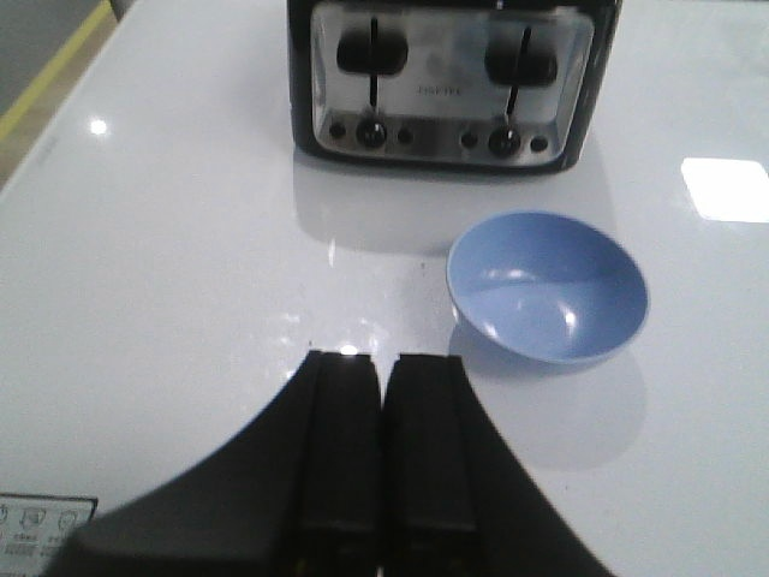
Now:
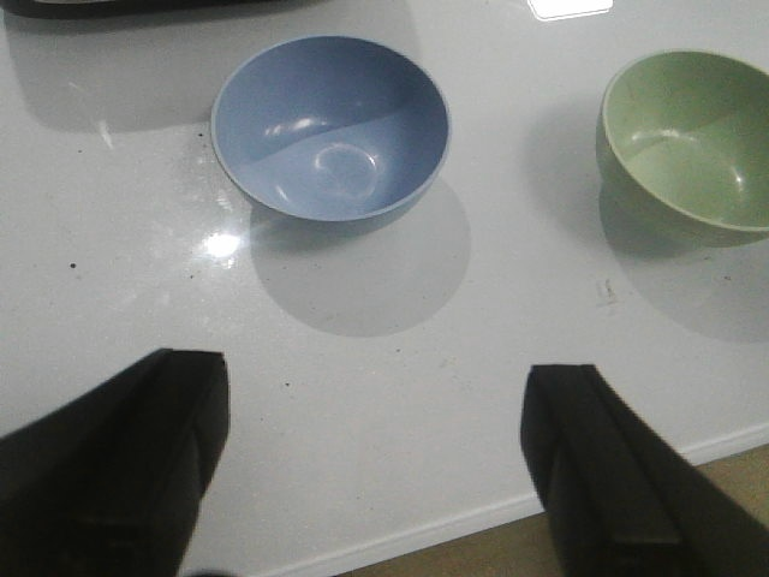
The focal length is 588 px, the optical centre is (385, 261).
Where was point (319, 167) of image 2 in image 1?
[521, 310]
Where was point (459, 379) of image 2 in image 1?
[623, 534]
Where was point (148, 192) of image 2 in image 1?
[375, 301]
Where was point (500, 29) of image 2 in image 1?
[693, 232]
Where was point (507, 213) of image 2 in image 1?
[686, 393]
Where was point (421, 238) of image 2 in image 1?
[600, 394]
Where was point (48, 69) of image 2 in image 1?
[320, 194]
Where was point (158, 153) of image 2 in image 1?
[388, 272]
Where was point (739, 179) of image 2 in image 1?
out of view
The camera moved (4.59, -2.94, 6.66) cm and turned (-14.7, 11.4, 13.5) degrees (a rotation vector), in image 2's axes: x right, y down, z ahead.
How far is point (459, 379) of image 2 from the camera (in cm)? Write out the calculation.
In image 1: (623, 534)
Lens distortion: small
Without the rotation = (623, 534) rotated by (14.7, -11.4, -13.5) degrees = (517, 316)
Shift in y = 316 - 379 = -63 px
Pixels from centre = 316 - 261 = 55 px
Depth = (focal length · move down - pixels from centre · move ahead) / shift = (588 · (-2.94) - 55 · 6.66) / (-63) = (-1728.72 - 366.3) / (-63) = -2095.02 / (-63) = 33.3 cm
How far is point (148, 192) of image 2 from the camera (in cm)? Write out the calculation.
In image 1: (375, 301)
Lens distortion: small
Without the rotation = (375, 301) rotated by (14.7, -11.4, -13.5) degrees = (247, 164)
Shift in x = 247 - 148 = 99 px
Pixels from centre = 247 - 385 = -138 px
Depth = (focal length · move right - pixels from centre · move ahead) / shift = (588 · 4.59 - (-138) · 6.66) / 99 = (2698.92 - (-919.08)) / 99 = 3618 / 99 = 36.5 cm
